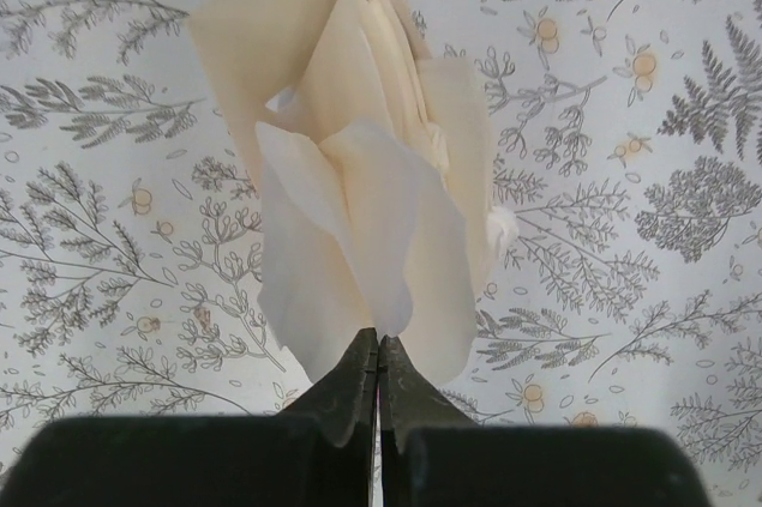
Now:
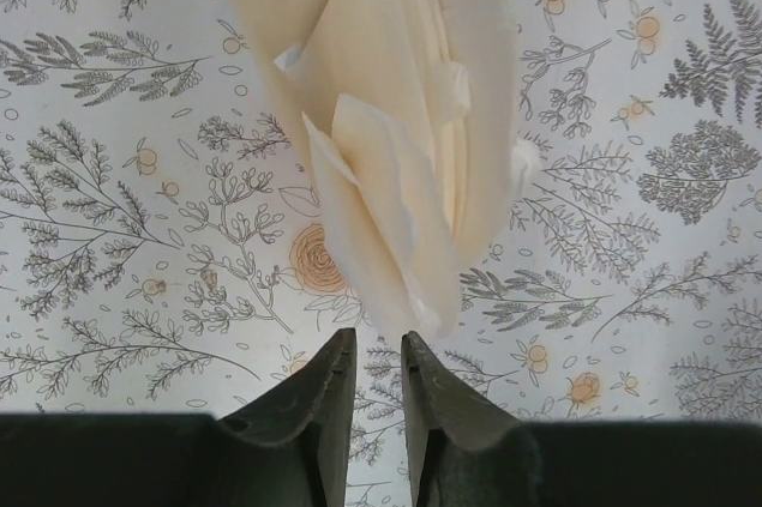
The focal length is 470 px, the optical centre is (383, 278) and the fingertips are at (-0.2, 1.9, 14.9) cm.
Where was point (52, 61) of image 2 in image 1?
[51, 105]
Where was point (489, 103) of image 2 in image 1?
[469, 166]
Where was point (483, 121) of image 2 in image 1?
[460, 183]
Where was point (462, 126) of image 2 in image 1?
[444, 186]
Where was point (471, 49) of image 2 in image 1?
[446, 113]
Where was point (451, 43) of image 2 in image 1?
[428, 104]
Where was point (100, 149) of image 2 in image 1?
[96, 189]
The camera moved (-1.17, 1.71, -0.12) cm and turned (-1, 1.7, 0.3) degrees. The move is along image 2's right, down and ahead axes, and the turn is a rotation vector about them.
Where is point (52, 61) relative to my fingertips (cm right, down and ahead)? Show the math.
Match in image 1: (51, 105)
Lens distortion: small
With the camera's turn undone = (51, 105) rotated by (1, -1.7, -0.3) degrees = (26, 94)
Disparity in y = 94 − 61 = 33 px
Pixels from centre = 94 − 278 = -184 px
Depth = (focal length × move down − pixels from centre × move ahead) ÷ disparity = (470 × 1.71 − (-184) × (-0.12)) ÷ 33 = (803.7 − 22.08) ÷ 33 = 781.62 ÷ 33 = 23.7 cm
Right of the camera ≈ -17.0 cm
Down from the camera ≈ -11.1 cm
From the fingertips = (right, down, depth) − fingertips = (-17.0, -11.1, 23.7) − (-0.2, 1.9, 14.9) = (-16.8, -13.0, 8.8) cm
Between the fingers? no
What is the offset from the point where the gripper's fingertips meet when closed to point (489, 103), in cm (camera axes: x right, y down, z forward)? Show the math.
Match in image 1: (469, 166)
Lens distortion: small
With the camera's turn undone = (469, 166) rotated by (1, -1.7, -0.3) degrees = (454, 157)
Disparity in y = 157 − 103 = 54 px
Pixels from centre = 157 − 278 = -121 px
Depth = (focal length × move down − pixels from centre × move ahead) ÷ disparity = (470 × 1.71 − (-121) × (-0.12)) ÷ 54 = (803.7 − 14.52) ÷ 54 = 789.18 ÷ 54 = 14.6 cm
Right of the camera = (x − centre x) × depth ÷ focal length = (489 − 383) × 14.6 ÷ 470 = 3.3 cm
Down from the camera = (y − centre y) × depth ÷ focal length = (103 − 278) × 14.6 ÷ 470 = -5.4 cm
From the fingertips = (right, down, depth) − fingertips = (3.3, -5.4, 14.6) − (-0.2, 1.9, 14.9) = (3.5, -7.3, -0.3) cm
Between the fingers? no
